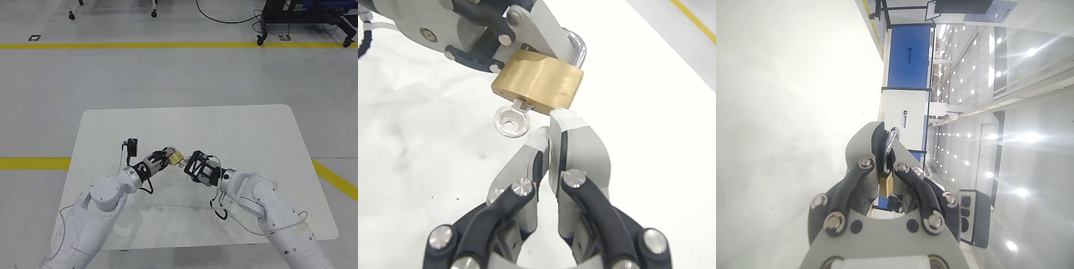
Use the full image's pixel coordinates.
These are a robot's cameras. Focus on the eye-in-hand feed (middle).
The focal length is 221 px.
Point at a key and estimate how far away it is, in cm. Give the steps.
Pixel: (512, 122)
Opposite edges: (494, 117), (529, 119)
Size in the image = sqrt((529 - 494)**2 + (119 - 117)**2) = 35 px
Actual size ~ 2.1 cm
Distance from the camera = focal length * actual size / size in the image = 221 * 2.1 / 35 = 13.3 cm
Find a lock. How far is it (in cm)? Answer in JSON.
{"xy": [538, 80], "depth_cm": 13.0}
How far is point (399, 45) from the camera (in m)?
0.32
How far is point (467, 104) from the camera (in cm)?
29.2
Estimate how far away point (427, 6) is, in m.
0.12
